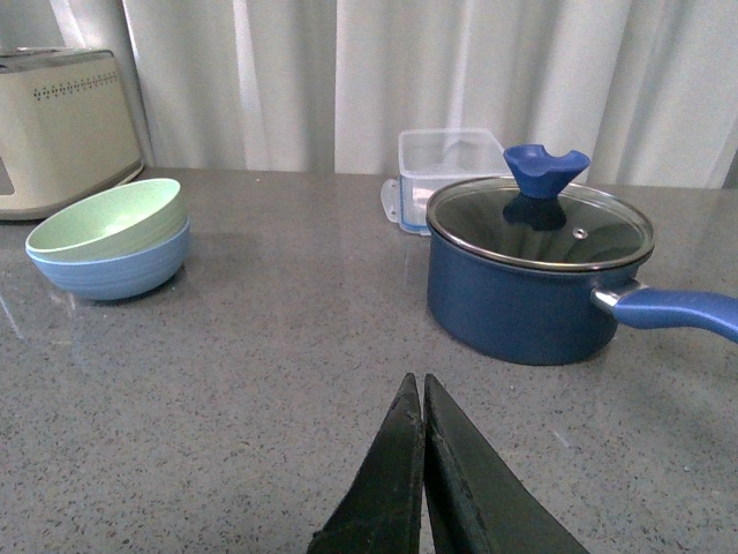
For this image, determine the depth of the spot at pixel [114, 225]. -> Roughly 477 millimetres
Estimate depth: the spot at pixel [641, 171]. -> Roughly 714 millimetres
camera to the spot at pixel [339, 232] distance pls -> Roughly 559 millimetres
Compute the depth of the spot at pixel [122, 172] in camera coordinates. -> Roughly 708 millimetres
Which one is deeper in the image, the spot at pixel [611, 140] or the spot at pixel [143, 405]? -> The spot at pixel [611, 140]
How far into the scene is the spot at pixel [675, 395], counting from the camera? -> Roughly 323 millimetres
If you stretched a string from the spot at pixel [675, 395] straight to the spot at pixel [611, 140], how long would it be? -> Roughly 514 millimetres
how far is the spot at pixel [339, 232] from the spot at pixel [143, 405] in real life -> Roughly 309 millimetres
